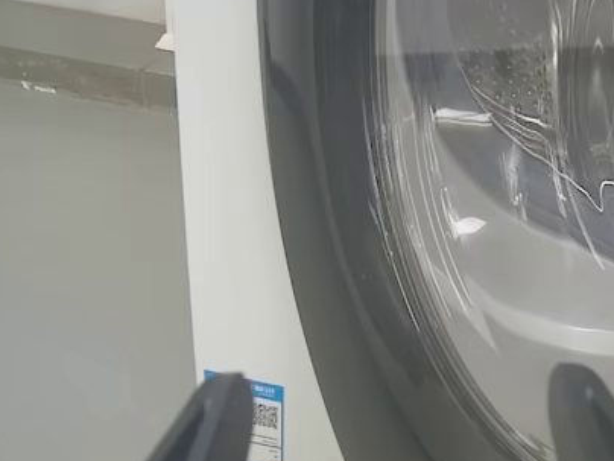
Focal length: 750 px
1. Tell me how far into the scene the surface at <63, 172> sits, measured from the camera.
Approximately 44 inches.
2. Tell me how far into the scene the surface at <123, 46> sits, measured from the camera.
Approximately 53 inches.
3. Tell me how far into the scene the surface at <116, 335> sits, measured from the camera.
Approximately 32 inches.
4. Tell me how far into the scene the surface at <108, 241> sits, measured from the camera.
Approximately 38 inches.
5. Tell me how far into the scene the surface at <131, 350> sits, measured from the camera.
Approximately 31 inches.
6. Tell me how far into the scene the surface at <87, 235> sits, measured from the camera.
Approximately 39 inches.
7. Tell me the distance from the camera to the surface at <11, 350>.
Approximately 31 inches.
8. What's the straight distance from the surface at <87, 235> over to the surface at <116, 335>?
Approximately 8 inches.
